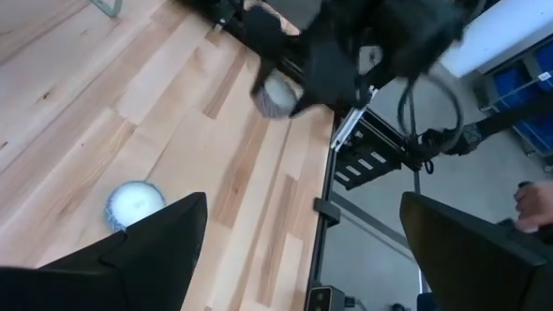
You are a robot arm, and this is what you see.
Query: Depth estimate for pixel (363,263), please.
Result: Estimated at 173.4cm.
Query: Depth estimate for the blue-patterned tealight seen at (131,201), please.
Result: Estimated at 34.0cm.
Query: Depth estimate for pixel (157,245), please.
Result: Estimated at 7.2cm.
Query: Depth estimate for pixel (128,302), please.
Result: Estimated at 6.2cm.
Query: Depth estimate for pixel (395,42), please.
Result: Estimated at 28.8cm.
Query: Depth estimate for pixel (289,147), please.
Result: Estimated at 57.1cm.
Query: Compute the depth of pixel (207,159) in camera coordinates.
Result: Somewhere near 46.0cm.
